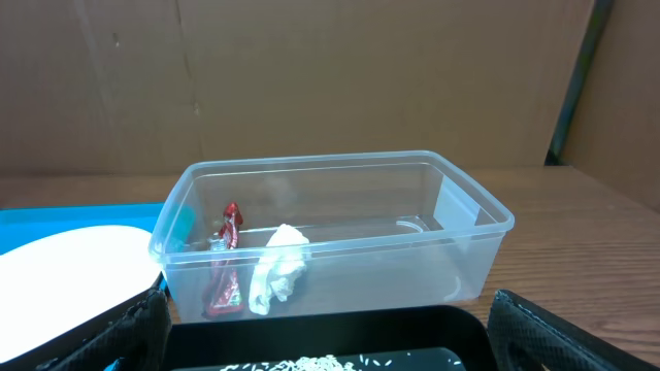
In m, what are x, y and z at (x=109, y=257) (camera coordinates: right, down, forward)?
(-0.254, 0.086, 0.388)

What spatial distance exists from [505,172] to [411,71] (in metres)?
0.272

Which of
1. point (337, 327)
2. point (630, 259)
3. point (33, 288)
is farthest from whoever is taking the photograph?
point (630, 259)

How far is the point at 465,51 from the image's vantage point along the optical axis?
1.886 ft

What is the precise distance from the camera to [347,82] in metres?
0.580

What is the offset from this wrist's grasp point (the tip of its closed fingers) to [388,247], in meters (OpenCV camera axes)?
(0.052, 0.019, 0.187)

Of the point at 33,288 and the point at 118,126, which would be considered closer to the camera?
the point at 33,288

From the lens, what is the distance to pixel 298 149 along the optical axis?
2.056 ft

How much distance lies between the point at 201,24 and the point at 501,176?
23.16 inches

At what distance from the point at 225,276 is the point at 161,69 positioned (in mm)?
419

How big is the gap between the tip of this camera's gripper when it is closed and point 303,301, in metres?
0.225

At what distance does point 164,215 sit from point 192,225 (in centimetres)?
7.6

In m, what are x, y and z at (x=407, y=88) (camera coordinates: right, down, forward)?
(0.144, -0.171, 0.594)

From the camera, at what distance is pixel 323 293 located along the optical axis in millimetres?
304

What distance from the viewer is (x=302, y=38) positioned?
0.542 meters

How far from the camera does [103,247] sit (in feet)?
1.304

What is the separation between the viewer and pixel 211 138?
0.602 metres

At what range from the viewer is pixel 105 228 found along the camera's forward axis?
414mm

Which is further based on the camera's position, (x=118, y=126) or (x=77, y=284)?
(x=118, y=126)

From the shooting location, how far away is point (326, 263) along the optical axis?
0.930ft

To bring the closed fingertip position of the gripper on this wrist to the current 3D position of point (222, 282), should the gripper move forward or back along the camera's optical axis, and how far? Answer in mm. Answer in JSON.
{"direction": "forward", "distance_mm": 183}

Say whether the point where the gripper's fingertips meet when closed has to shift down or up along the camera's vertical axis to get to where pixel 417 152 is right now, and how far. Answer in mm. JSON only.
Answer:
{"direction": "up", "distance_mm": 78}

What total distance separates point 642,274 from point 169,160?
712mm

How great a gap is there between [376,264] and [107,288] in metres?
0.282

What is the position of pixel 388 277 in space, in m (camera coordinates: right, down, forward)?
(0.056, 0.086, 0.306)

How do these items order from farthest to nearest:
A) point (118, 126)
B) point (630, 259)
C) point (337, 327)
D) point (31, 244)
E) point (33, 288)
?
point (118, 126) > point (630, 259) > point (31, 244) > point (33, 288) > point (337, 327)
